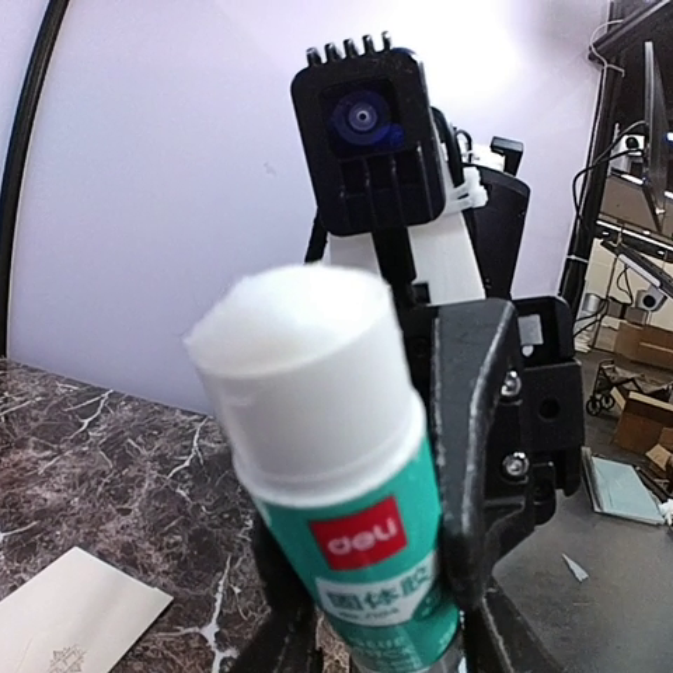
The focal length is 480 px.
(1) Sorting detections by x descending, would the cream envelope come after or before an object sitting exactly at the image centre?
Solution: After
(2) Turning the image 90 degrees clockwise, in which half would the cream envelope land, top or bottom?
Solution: Top
